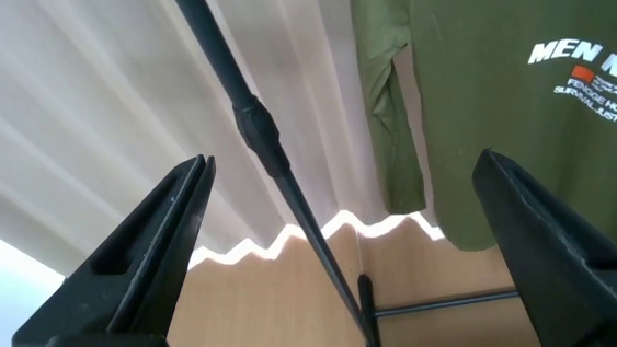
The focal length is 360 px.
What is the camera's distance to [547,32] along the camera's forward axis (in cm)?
27.7

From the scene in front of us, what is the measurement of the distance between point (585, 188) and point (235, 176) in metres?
0.674

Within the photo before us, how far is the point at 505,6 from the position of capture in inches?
10.89

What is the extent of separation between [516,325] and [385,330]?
0.311 m

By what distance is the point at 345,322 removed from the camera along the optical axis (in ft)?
2.941

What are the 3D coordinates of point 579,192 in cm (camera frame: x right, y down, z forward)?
(29.3, 2.0, 37.7)

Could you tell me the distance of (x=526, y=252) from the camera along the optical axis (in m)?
0.111

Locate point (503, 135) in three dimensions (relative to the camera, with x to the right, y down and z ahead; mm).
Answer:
(208, -41, 377)

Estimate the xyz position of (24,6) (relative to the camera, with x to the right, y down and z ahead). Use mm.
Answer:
(-421, -249, 539)

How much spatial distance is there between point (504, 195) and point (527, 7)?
0.738 ft

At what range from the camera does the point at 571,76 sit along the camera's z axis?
0.295 metres

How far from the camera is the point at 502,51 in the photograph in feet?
1.012

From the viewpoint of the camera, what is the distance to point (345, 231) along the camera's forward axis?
1.075 m

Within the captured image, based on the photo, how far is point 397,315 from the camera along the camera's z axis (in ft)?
2.994

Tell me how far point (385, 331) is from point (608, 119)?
0.751 m

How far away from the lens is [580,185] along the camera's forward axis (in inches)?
14.59
